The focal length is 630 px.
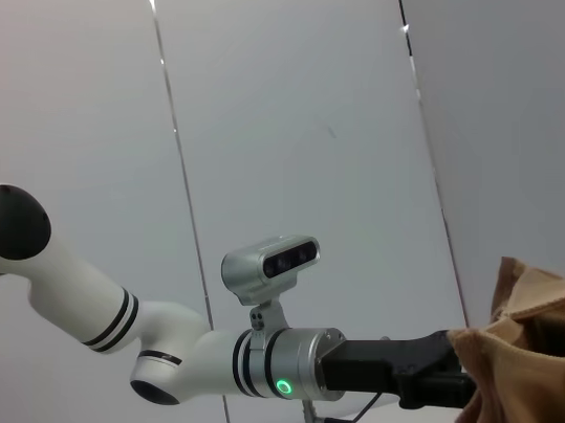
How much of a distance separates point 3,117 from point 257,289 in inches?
19.80

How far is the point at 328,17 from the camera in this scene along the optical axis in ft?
3.250

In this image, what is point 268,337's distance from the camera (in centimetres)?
54.6

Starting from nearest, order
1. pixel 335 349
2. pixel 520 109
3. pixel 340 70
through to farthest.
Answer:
pixel 335 349 < pixel 520 109 < pixel 340 70

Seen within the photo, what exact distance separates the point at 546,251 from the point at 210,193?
462mm

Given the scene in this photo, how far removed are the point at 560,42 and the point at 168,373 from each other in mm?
569

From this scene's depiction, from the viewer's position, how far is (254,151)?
94.2cm

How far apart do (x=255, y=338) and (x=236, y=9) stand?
577 millimetres

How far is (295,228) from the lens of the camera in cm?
94.9

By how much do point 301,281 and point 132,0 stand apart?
1.555 feet

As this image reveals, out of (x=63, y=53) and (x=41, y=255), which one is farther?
(x=63, y=53)

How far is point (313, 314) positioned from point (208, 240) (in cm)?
19.3

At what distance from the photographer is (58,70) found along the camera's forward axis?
2.878 ft

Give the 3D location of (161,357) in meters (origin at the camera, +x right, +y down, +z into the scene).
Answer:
(-0.112, 0.135, 0.591)

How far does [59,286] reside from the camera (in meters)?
0.545

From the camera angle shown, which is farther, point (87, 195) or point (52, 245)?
point (87, 195)

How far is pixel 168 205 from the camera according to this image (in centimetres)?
90.2

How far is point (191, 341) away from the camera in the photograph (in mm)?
595

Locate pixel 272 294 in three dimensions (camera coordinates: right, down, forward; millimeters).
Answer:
(-9, 74, 559)

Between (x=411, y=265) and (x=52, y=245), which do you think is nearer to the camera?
(x=52, y=245)

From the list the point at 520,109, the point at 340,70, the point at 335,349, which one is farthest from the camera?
the point at 340,70

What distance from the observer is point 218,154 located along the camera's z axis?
927mm

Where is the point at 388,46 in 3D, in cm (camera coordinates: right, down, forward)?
(16.9, -26.4, 101.4)
